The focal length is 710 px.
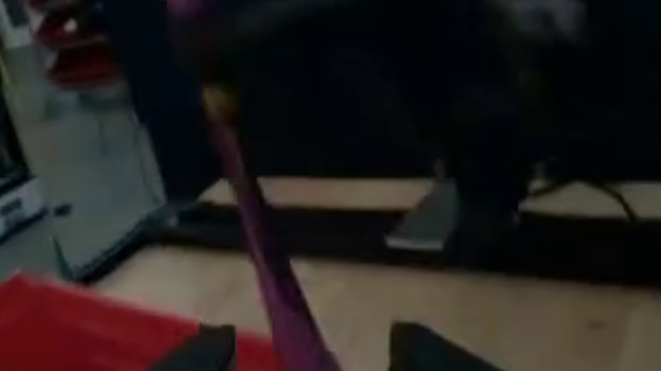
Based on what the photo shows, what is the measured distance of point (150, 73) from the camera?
5.154ft

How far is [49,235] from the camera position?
344.0 centimetres

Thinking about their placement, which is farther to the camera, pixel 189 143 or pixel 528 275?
pixel 189 143

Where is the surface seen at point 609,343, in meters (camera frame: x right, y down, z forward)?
(0.183, 0.106, 0.492)

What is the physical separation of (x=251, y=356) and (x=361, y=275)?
262 mm

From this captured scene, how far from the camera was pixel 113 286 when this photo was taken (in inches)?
27.58

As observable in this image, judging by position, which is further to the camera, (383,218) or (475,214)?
(383,218)

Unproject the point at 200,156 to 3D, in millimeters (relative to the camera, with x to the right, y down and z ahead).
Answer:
(-298, -64, 1605)

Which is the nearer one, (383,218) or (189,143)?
(383,218)

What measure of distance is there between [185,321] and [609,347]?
0.917 feet

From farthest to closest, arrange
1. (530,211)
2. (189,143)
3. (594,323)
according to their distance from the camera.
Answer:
(189,143), (530,211), (594,323)

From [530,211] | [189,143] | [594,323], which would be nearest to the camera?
[594,323]

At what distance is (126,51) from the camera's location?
158.2cm

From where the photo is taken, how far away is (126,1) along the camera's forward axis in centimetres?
151.9

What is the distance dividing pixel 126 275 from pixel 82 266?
0.175 ft

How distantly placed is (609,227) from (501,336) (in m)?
0.155

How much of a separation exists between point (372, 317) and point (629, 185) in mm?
286

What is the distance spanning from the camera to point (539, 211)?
0.658 metres

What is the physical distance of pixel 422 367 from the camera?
0.294 feet

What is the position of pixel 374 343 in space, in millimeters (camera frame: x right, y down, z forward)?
(31, 118, 531)

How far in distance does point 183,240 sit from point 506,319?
1.205 feet

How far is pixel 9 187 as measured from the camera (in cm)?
352.6

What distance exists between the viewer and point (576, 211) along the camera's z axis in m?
0.650
